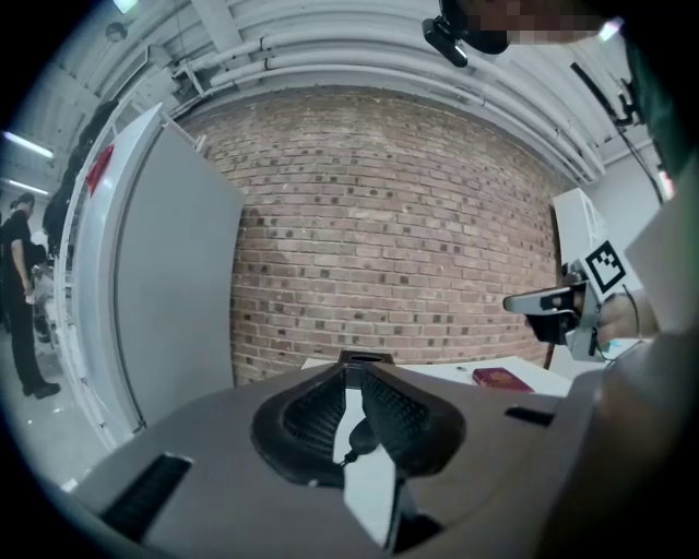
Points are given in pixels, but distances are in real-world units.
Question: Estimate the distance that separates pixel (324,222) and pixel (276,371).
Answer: Roughly 77.8 centimetres in a straight line.

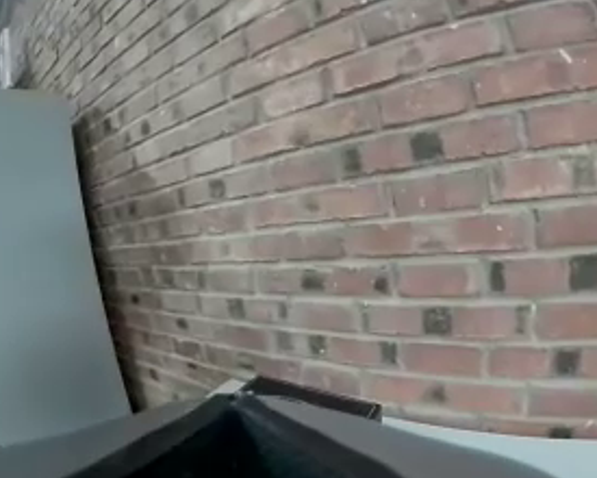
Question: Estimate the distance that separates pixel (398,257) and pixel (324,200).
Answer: Roughly 13.6 centimetres in a straight line.

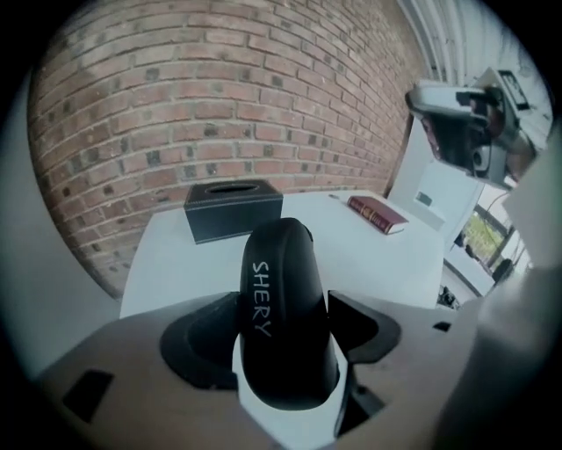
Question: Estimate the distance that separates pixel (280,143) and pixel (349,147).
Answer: Roughly 41.9 centimetres in a straight line.

